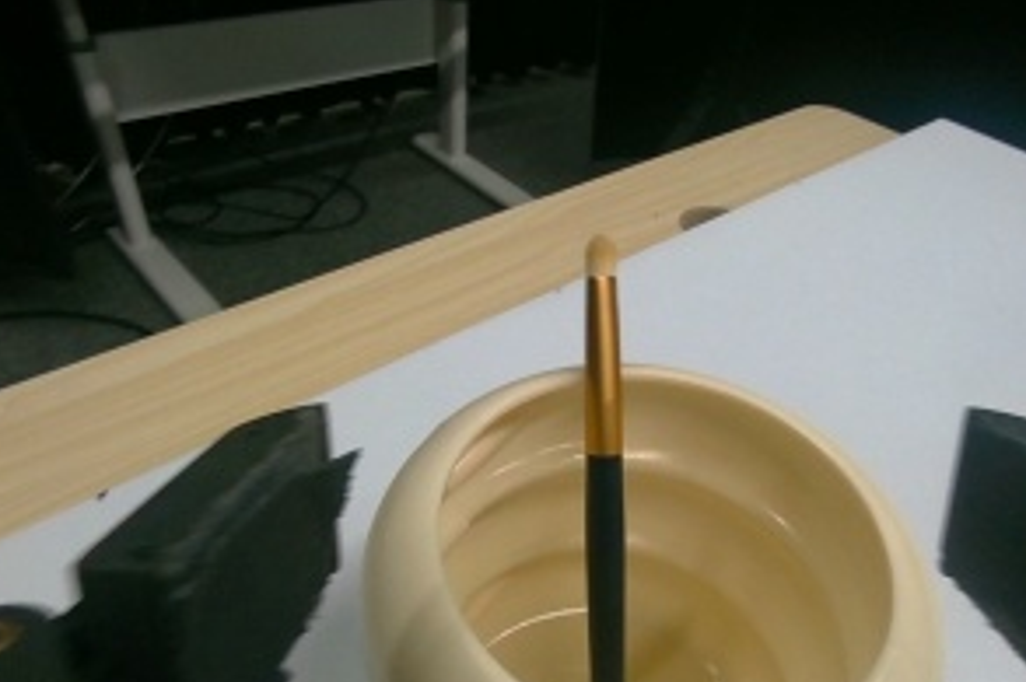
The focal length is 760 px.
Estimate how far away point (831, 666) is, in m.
0.164
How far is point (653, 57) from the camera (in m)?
1.481
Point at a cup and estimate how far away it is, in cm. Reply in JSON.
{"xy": [782, 613], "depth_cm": 18.0}
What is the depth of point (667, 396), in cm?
16.8
